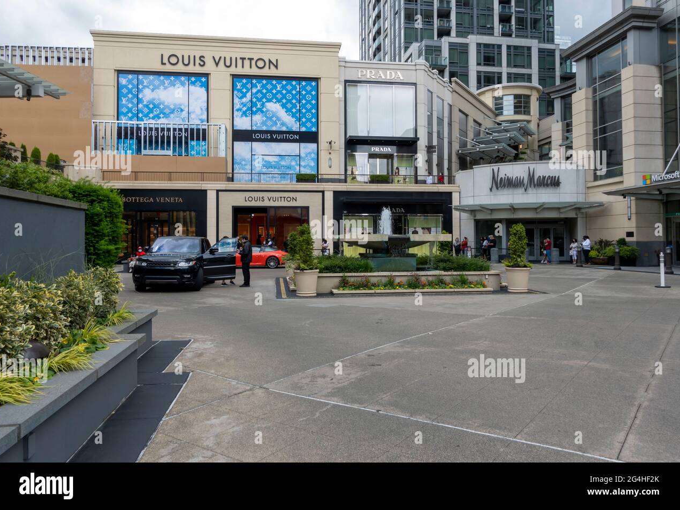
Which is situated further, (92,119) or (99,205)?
(92,119)

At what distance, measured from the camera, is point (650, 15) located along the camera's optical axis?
92.0 ft

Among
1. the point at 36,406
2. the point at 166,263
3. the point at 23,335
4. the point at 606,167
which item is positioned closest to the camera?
the point at 36,406

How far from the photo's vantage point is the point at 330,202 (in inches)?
1425

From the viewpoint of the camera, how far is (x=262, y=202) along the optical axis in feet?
116

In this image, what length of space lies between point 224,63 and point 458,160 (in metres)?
23.4

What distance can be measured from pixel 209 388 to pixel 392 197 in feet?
108

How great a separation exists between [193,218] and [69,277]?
97.3 feet

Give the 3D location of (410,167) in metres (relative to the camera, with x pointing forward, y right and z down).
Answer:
(39.88, 5.95, -7.36)

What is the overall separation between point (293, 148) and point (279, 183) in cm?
389

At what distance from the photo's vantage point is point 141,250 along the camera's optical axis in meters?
18.6

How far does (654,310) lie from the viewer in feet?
38.3

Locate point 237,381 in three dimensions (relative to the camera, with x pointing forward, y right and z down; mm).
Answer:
(5791, -1248, 1544)

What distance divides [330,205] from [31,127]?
71.9ft

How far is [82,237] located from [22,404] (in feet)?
17.3

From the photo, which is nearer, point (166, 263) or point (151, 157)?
point (166, 263)

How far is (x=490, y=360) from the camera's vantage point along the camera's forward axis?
6589 millimetres

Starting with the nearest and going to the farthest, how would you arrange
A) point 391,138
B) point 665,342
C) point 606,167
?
point 665,342 → point 606,167 → point 391,138

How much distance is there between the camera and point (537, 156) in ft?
176

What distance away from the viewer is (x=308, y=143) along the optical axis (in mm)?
37839

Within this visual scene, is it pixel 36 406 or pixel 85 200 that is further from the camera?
pixel 85 200

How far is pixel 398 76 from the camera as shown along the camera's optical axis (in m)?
39.4

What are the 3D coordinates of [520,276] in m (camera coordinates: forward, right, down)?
(16.01, 6.09, 0.73)
